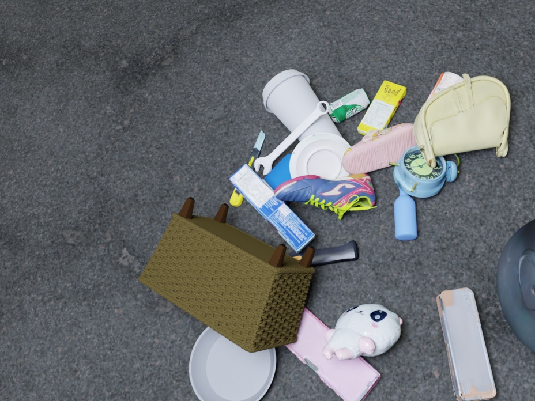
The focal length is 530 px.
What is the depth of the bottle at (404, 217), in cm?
118.3
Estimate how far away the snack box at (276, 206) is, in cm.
118.7
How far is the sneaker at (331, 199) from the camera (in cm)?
116.8
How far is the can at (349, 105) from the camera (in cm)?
131.4
